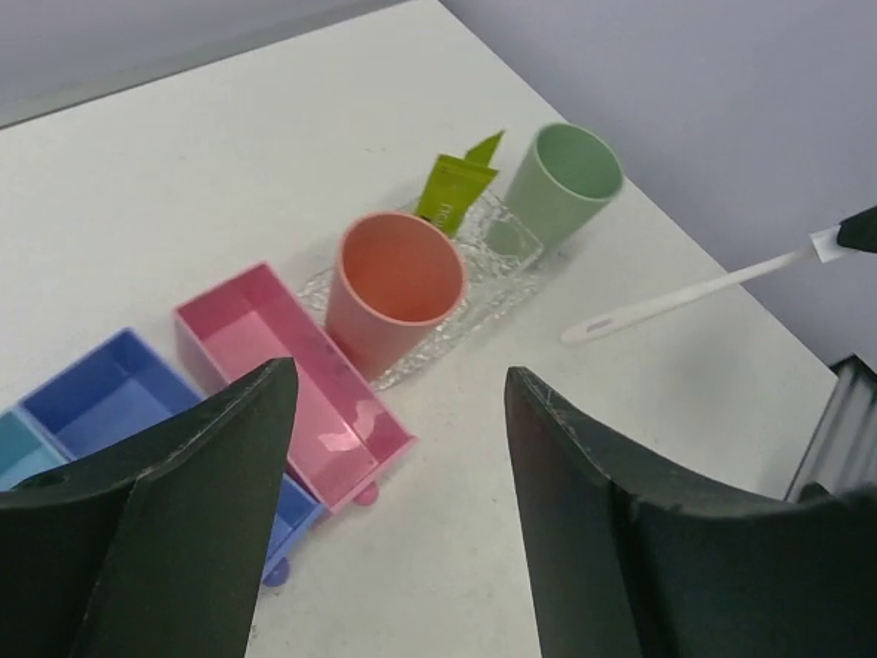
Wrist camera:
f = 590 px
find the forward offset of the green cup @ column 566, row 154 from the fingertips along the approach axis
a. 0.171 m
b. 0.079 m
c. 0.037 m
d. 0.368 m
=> d.
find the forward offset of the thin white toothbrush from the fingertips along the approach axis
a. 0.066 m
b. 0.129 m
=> b.
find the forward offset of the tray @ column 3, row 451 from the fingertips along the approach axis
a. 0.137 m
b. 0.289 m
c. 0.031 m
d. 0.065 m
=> d.
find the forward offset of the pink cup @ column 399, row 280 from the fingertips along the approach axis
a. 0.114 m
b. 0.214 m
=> b.
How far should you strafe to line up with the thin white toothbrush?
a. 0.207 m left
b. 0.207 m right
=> b.
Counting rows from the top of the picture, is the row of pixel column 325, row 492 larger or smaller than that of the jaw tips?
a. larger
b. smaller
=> a.
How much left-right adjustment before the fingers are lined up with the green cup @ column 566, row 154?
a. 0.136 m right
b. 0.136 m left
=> a.
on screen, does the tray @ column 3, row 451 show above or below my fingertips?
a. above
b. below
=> b.
